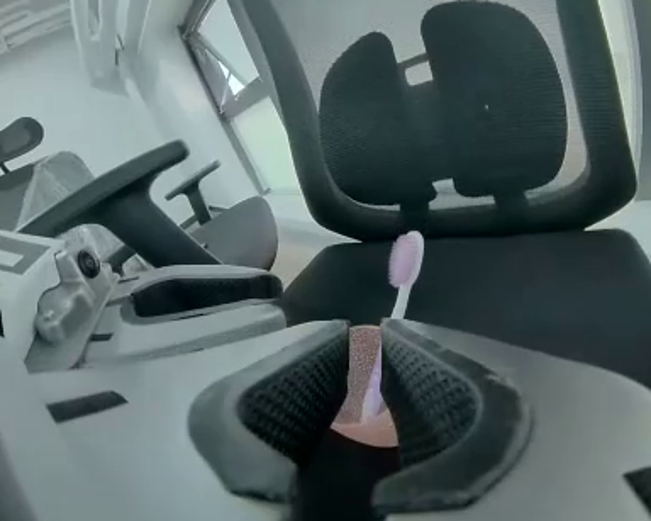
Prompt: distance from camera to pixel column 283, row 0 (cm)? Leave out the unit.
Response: 27.7

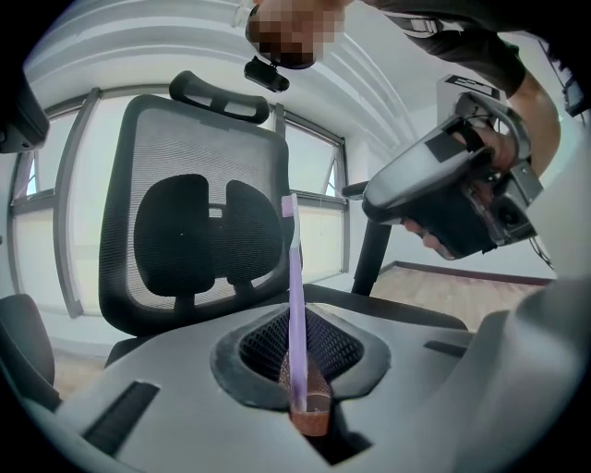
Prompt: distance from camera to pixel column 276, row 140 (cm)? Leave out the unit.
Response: 46.2

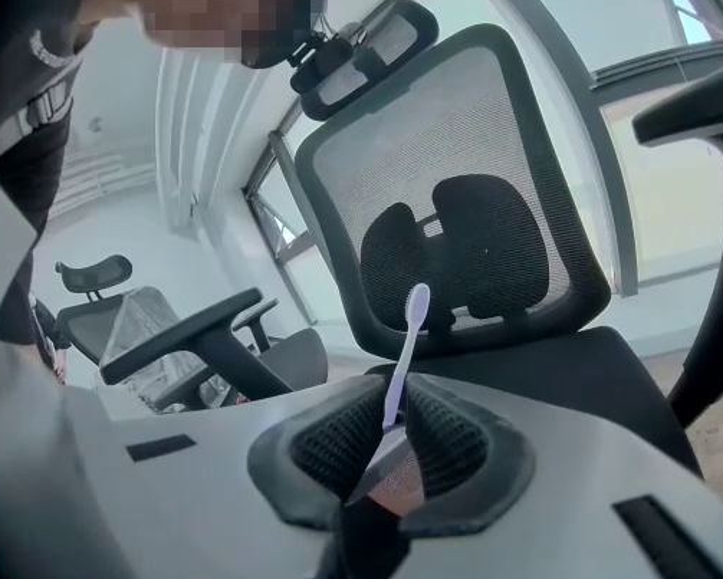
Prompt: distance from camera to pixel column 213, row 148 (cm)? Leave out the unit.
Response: 149.3

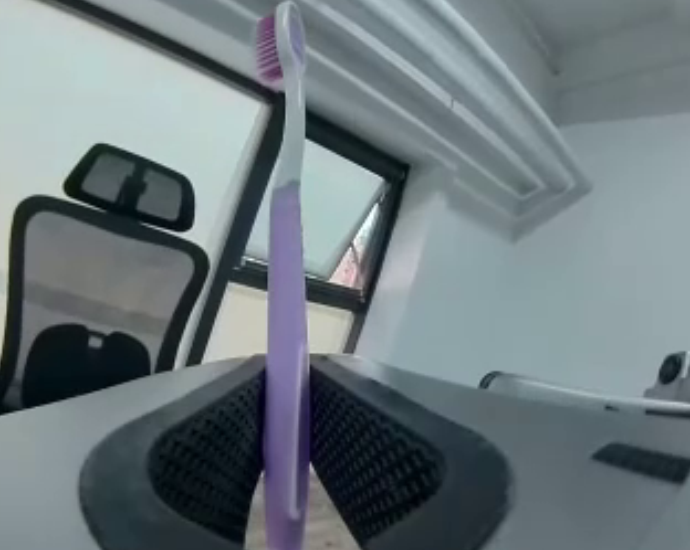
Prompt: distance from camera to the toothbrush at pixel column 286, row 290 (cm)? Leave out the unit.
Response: 10.7

